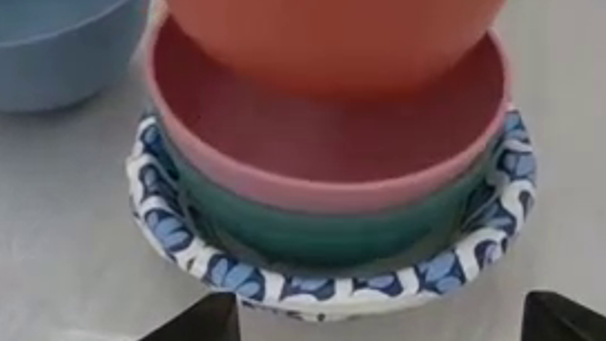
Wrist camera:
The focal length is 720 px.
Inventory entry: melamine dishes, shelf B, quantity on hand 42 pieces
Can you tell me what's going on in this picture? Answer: Several colourful bowls, including orange, pink and green ones, are gathered above a blue-and-white patterned dish on a pale surface, with a blue bowl off to the side.
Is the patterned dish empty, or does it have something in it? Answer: It has other bowls stacked in it.
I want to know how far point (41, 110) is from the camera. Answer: approximately 41.7 centimetres
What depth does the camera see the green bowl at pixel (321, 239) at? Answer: approximately 27.4 centimetres
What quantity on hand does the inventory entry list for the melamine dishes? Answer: 42 pieces
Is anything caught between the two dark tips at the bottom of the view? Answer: No, nothing appears to be held between them.
